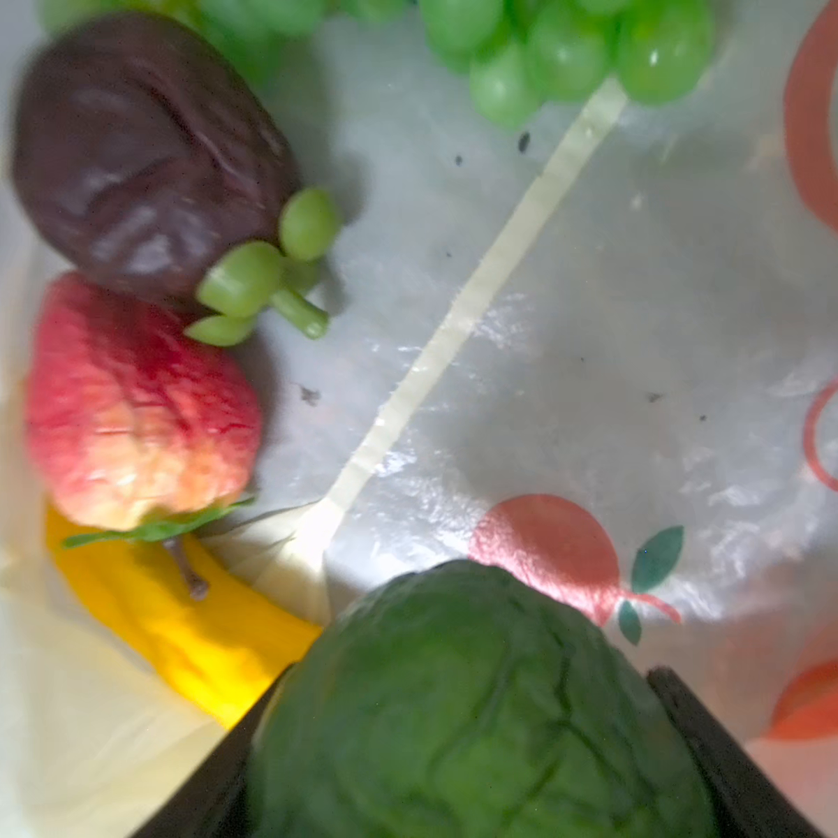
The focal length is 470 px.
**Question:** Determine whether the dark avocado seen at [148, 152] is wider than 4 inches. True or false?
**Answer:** false

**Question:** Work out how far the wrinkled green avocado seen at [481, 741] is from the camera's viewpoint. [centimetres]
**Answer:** Roughly 5.9 centimetres.

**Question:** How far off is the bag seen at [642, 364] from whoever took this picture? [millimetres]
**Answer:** The bag seen at [642, 364] sits about 121 millimetres away.

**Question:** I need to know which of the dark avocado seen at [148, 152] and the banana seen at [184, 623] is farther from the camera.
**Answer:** The banana is farther.

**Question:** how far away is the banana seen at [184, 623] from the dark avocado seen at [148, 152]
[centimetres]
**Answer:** They're about 11.2 centimetres apart.

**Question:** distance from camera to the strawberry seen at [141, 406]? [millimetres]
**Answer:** Depth: 113 millimetres.

